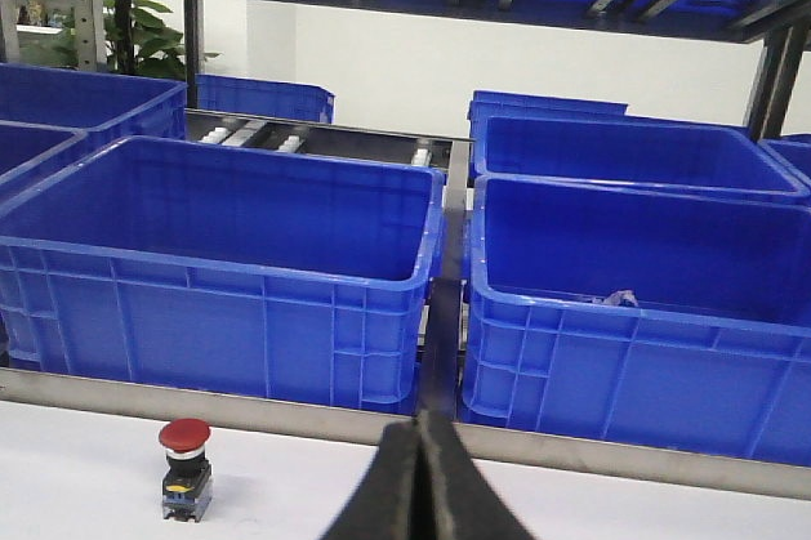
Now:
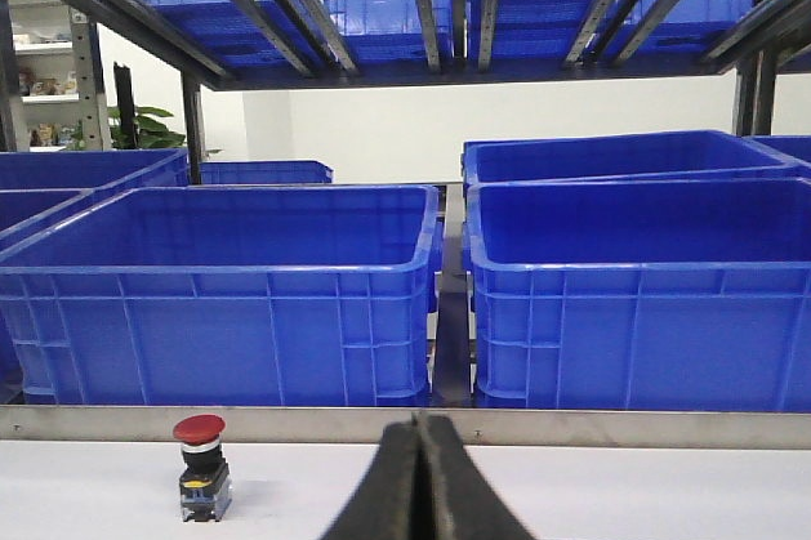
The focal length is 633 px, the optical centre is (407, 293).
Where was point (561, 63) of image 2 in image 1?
[585, 11]
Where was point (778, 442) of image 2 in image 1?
[742, 485]
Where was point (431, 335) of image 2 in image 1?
[420, 330]
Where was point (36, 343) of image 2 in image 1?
[23, 311]
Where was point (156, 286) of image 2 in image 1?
[149, 273]
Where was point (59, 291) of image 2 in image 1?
[49, 266]
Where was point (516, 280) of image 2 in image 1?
[513, 311]
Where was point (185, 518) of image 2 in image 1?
[165, 516]
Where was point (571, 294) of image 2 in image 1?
[567, 330]
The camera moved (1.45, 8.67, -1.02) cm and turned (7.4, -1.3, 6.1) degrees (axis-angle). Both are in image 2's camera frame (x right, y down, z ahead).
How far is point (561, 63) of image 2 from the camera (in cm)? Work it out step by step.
Same point in image 1: (585, 11)
Lens distortion: small
With the camera's turn undone = (585, 11) rotated by (-7.4, 1.3, -6.1) degrees = (566, 86)
Shift in y = 86 - 63 = 23 px
Pixels from centre = 86 - 293 = -207 px
Depth = (focal length * move down - pixels from centre * move ahead) / shift = (633 * 8.67 - (-207) * (-1.02)) / 23 = (5488.11 - 211.14) / 23 = 5276.97 / 23 = 229.4 cm
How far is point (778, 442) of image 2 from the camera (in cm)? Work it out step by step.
Same point in image 1: (742, 485)
Lens distortion: small
With the camera's turn undone = (742, 485) rotated by (-7.4, 1.3, -6.1) degrees = (801, 541)
Shift in y = 541 - 442 = 99 px
Pixels from centre = 541 - 293 = 248 px
Depth = (focal length * move down - pixels from centre * move ahead) / shift = (633 * 8.67 - 248 * (-1.02)) / 99 = (5488.11 - (-252.96)) / 99 = 5741.07 / 99 = 58.0 cm
